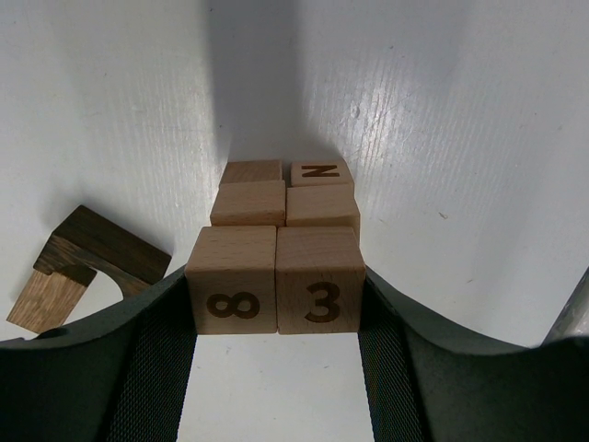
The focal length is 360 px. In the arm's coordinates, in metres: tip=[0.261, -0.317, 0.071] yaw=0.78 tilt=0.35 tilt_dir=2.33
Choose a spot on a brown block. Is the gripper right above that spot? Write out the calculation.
Brown block: at (237, 170)
Spot straight below the gripper: (278, 266)
Gap right in the image: about -0.022 m
Gap up in the image: about 0.022 m
Image right, in the arm's axes = (cos(yaw), sin(yaw)) = (cos(0.78), sin(0.78)) = (0.711, 0.703)
Image up, in the arm's axes = (-sin(yaw), cos(yaw)) = (-0.703, 0.711)
Move = gap right * image right + gap up * image up = -0.022 * (0.711, 0.703) + 0.022 * (-0.703, 0.711) = (-0.031, 0.000) m
Target = tip + move = (0.261, -0.317) + (-0.031, 0.000) = (0.230, -0.317) m
Length of the move = sqrt((-0.031)^2 + 0.000^2) = 0.031 m
Lined up (within 0.02 m)? 0.031 >= 0.02, so no
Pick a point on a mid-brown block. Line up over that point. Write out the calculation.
Mid-brown block: at (319, 262)
Spot straight below the gripper: (278, 266)
Gap right in the image: about 0.015 m
Gap up in the image: about 0.018 m
Image right, in the arm's axes = (cos(yaw), sin(yaw)) = (cos(0.78), sin(0.78)) = (0.711, 0.703)
Image up, in the arm's axes = (-sin(yaw), cos(yaw)) = (-0.703, 0.711)
Move = gap right * image right + gap up * image up = 0.015 * (0.711, 0.703) + 0.018 * (-0.703, 0.711) = (-0.002, 0.023) m
Target = tip + move = (0.261, -0.317) + (-0.002, 0.023) = (0.259, -0.294) m
Length of the move = sqrt((-0.002)^2 + 0.023^2) = 0.023 m
Lined up to begin with (within 0.02 m)? 0.023 >= 0.02, so no
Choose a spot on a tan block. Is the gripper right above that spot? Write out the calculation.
Tan block: at (242, 203)
Spot straight below the gripper: (278, 266)
Gap right in the image: about -0.015 m
Gap up in the image: about 0.023 m
Image right, in the arm's axes = (cos(yaw), sin(yaw)) = (cos(0.78), sin(0.78)) = (0.711, 0.703)
Image up, in the arm's axes = (-sin(yaw), cos(yaw)) = (-0.703, 0.711)
Move = gap right * image right + gap up * image up = -0.015 * (0.711, 0.703) + 0.023 * (-0.703, 0.711) = (-0.027, 0.006) m
Target = tip + move = (0.261, -0.317) + (-0.027, 0.006) = (0.234, -0.311) m
Length of the move = sqrt((-0.027)^2 + 0.006^2) = 0.028 m
Lined up (within 0.02 m)? 0.028 >= 0.02, so no
